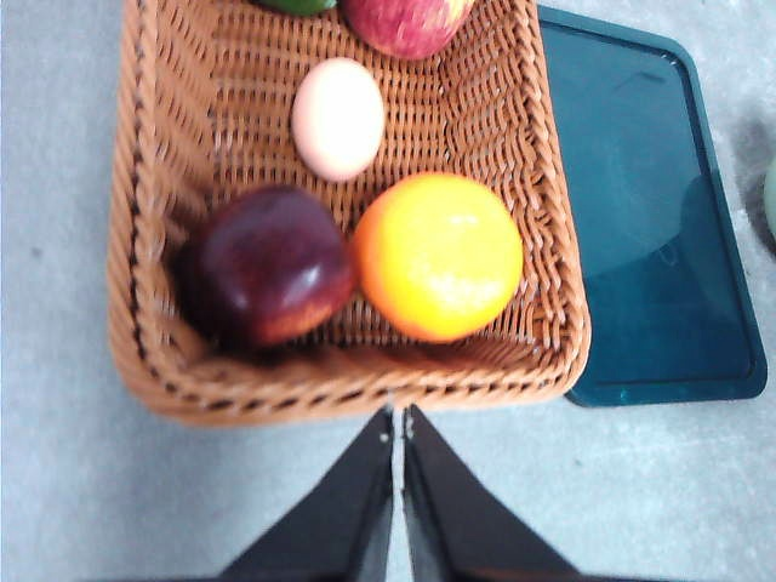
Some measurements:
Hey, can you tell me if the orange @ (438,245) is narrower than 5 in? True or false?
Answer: true
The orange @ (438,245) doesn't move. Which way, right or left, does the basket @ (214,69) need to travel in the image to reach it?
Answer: right
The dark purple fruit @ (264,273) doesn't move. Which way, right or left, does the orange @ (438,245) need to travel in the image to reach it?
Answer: left
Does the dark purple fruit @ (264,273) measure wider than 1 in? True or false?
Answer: true
